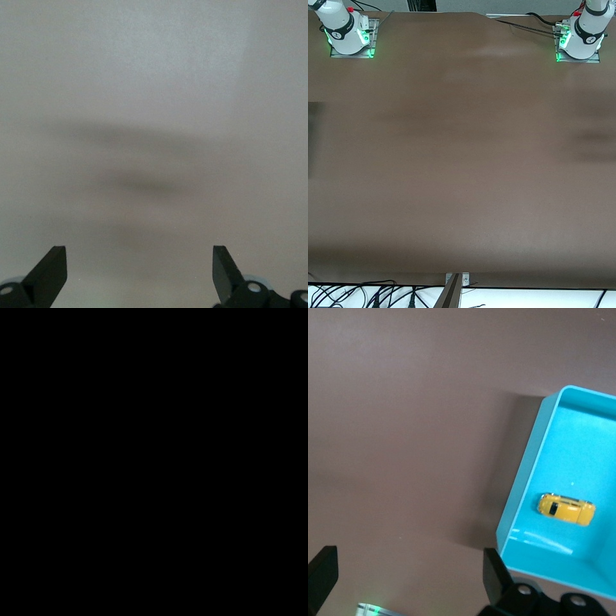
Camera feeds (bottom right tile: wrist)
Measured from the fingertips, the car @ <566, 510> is 41.7 cm away.
